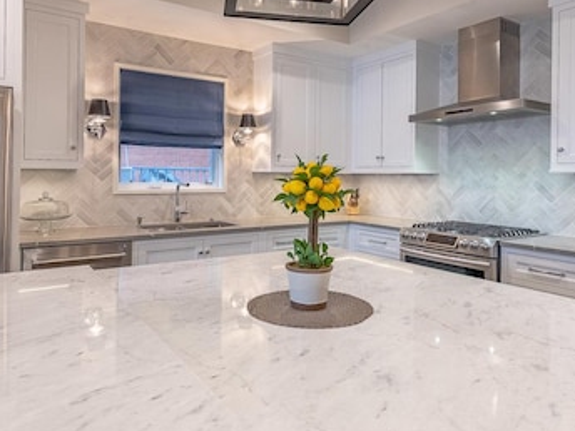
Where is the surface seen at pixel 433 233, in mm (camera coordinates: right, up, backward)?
(1035, -119, -3227)

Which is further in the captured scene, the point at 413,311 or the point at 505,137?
the point at 505,137

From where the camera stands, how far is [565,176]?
3.18 meters

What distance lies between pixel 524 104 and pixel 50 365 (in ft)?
9.67

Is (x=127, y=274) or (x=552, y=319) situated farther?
(x=127, y=274)

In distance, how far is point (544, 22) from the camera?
10.7ft

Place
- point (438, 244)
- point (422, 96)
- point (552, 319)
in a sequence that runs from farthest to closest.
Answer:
point (422, 96) > point (438, 244) > point (552, 319)

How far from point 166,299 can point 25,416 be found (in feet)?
2.32

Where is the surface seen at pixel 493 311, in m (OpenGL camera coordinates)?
(0.61, -0.28, -1.35)

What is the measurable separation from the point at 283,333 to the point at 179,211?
2.84 m

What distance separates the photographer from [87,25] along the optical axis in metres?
3.42

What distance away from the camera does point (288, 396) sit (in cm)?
83

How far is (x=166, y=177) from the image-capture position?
393 centimetres

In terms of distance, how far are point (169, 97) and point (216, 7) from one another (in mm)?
920

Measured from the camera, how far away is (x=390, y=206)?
178 inches

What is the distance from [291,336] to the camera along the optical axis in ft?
3.75

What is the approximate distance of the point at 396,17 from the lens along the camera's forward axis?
3.47 m

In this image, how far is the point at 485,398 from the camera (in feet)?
2.70

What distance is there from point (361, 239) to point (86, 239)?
226 cm

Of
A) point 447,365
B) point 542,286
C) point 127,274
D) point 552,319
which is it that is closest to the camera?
point 447,365

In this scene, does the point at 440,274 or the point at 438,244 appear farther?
the point at 438,244

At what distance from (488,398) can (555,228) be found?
2888mm

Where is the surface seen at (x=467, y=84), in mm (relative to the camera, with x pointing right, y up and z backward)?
(1363, 997, -3407)
